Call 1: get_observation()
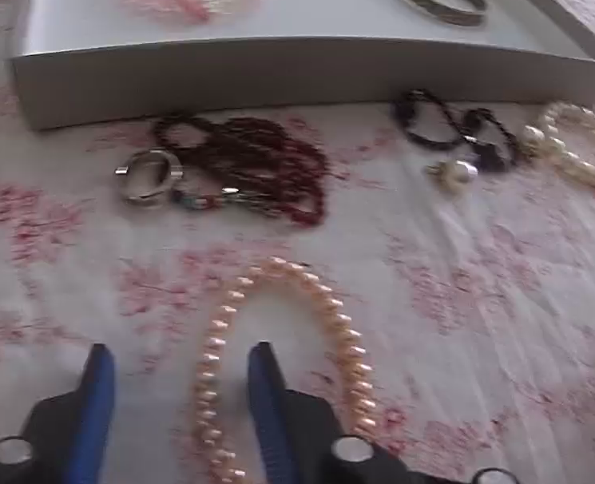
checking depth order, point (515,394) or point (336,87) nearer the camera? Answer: point (515,394)
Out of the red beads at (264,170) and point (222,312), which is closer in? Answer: point (222,312)
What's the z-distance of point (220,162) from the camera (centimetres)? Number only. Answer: 16.7
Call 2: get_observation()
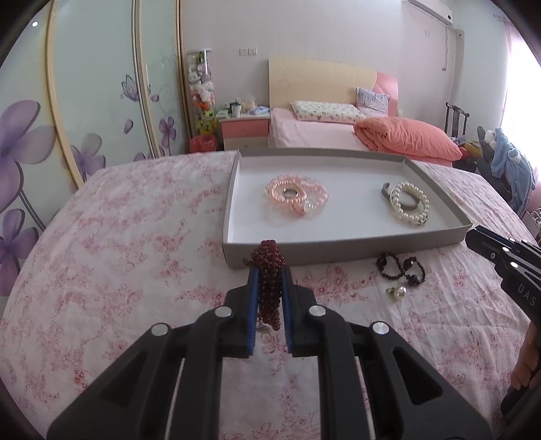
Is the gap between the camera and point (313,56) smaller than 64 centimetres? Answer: No.
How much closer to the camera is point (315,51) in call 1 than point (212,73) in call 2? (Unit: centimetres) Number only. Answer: 149.5
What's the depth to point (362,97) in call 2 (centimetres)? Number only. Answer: 172.9
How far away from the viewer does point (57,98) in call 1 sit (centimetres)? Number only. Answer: 15.5
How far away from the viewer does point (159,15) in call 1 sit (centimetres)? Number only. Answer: 22.4
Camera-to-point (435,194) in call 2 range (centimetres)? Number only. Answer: 26.4
